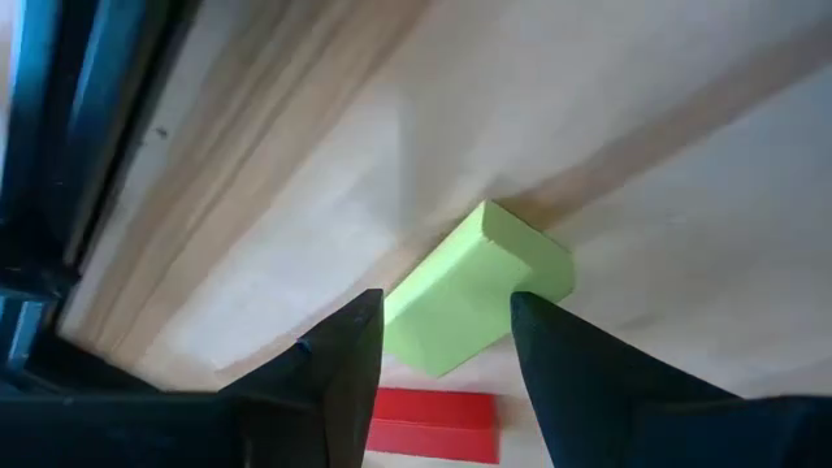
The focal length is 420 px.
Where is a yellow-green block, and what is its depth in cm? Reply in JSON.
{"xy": [495, 259], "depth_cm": 10.3}
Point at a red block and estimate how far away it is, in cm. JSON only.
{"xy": [437, 424], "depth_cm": 16.5}
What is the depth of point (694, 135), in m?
0.09
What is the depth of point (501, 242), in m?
0.10
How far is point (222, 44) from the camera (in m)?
0.10
